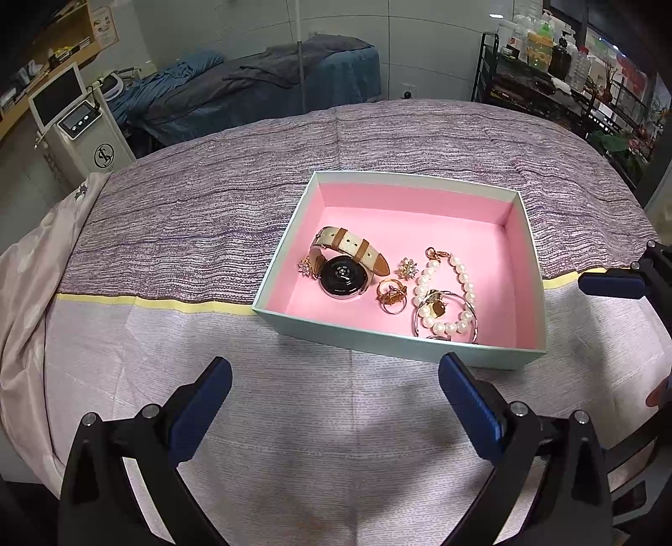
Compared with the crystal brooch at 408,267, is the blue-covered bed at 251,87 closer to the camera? no
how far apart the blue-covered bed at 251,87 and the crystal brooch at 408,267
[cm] 92.4
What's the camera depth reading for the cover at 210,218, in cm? 29.2
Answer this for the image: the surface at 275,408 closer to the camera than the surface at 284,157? yes
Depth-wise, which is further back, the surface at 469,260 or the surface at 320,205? surface at 320,205
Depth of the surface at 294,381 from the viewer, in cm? 18.5
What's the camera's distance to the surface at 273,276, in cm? 19.0
